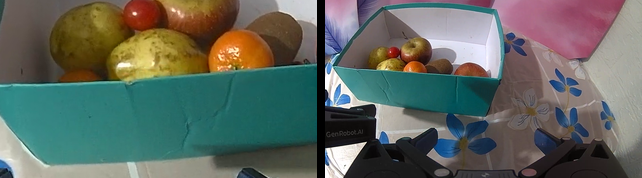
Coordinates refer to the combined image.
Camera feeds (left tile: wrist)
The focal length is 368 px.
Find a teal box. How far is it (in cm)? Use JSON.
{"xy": [220, 112], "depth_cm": 18.9}
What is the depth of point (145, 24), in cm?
25.3
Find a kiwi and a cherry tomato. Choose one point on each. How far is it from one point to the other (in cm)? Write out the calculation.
Kiwi: pixel (277, 35), depth ≈ 24.6 cm
Cherry tomato: pixel (140, 13), depth ≈ 25.3 cm
Gap across the image ≈ 10.0 cm
Depth gap = 25.3 - 24.6 = 0.7 cm
Distance = √(gap across the image² + depth gap²) = √(10.0² + 0.7²) = 10.0 cm
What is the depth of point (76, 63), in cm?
25.5
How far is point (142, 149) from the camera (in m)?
0.23
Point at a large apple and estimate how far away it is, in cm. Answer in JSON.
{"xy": [196, 0], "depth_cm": 25.3}
